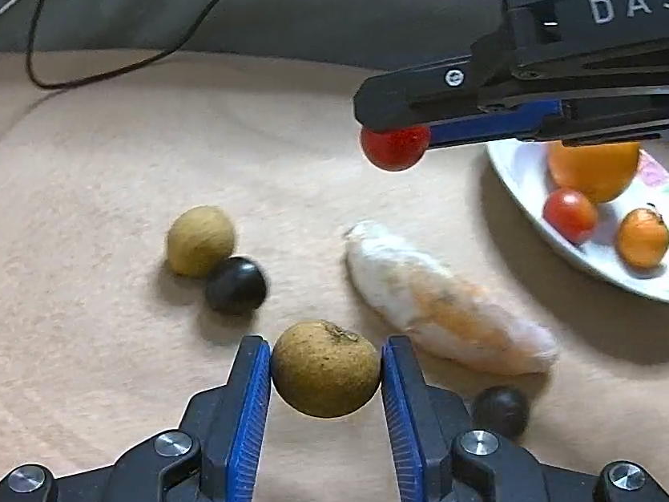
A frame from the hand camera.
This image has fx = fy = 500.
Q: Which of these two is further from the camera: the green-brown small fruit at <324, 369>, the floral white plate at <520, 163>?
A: floral white plate
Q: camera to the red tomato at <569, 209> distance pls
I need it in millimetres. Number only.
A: 246
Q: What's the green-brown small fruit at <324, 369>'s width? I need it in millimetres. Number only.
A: 26
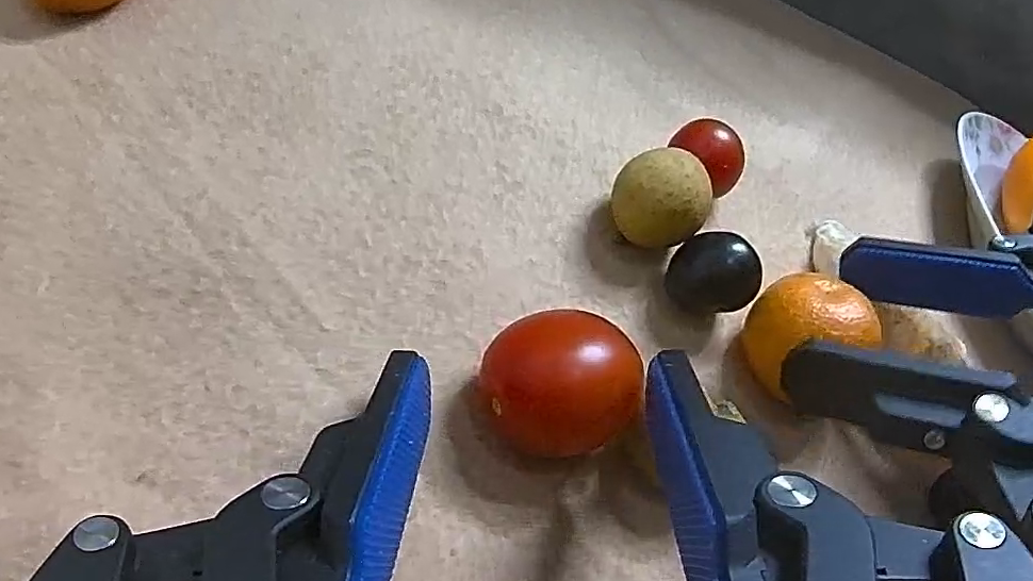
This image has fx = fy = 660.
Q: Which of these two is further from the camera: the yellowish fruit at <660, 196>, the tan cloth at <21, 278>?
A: yellowish fruit
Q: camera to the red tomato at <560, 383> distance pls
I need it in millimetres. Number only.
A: 118
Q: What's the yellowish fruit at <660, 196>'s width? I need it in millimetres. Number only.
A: 27
